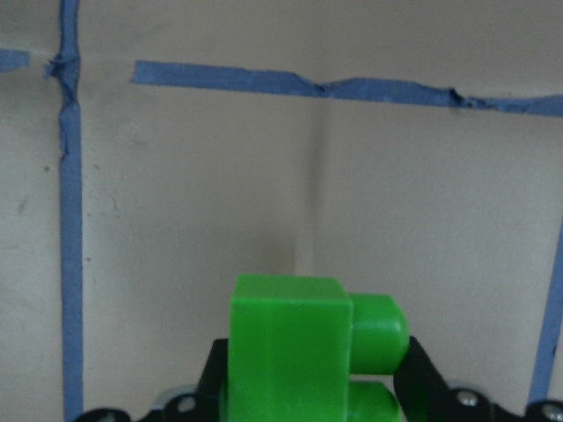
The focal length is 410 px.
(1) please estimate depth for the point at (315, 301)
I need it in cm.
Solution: The distance between the lens and the point at (315, 301) is 13.0cm.
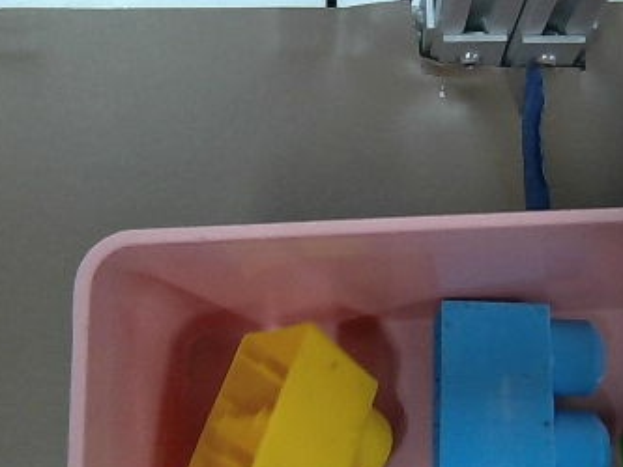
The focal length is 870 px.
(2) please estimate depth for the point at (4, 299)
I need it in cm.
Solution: The distance between the lens and the point at (4, 299) is 33.4cm.
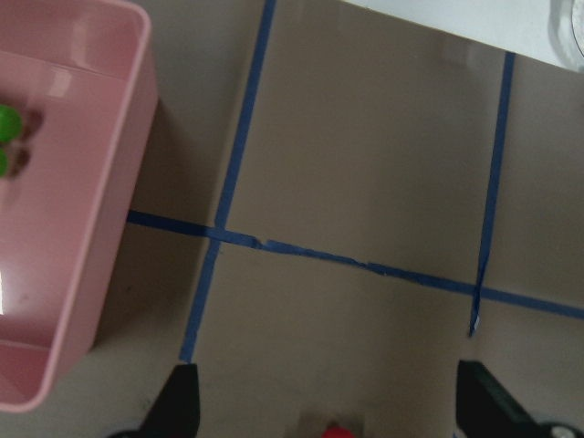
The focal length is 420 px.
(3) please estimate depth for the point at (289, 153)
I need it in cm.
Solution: The distance between the lens and the point at (289, 153) is 36.2cm.
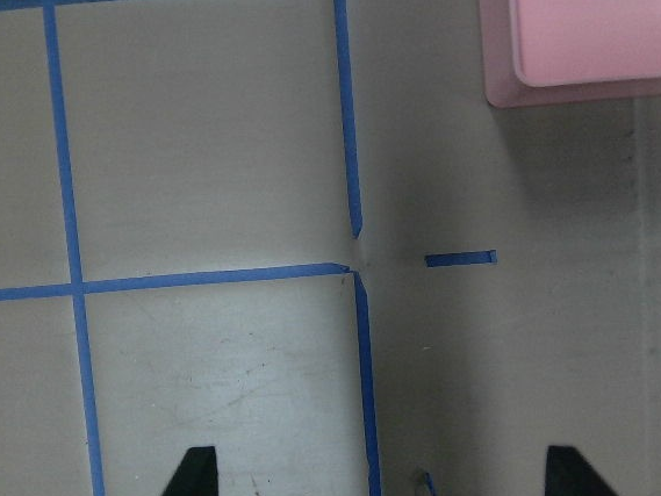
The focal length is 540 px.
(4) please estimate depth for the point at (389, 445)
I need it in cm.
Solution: The distance between the lens and the point at (389, 445) is 46.3cm.
